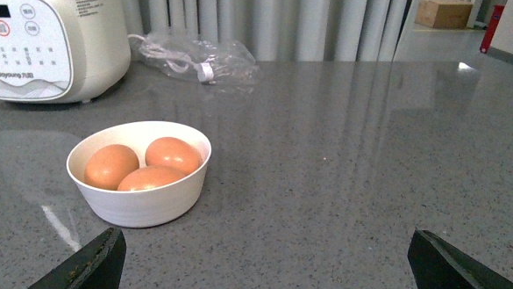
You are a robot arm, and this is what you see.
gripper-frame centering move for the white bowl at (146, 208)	7.2 centimeters to the left, then 8.9 centimeters down
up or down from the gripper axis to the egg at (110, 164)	down
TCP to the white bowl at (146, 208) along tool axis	12.8 centimeters
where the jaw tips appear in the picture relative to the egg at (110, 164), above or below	below
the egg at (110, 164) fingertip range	21.6 centimeters
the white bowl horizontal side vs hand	left
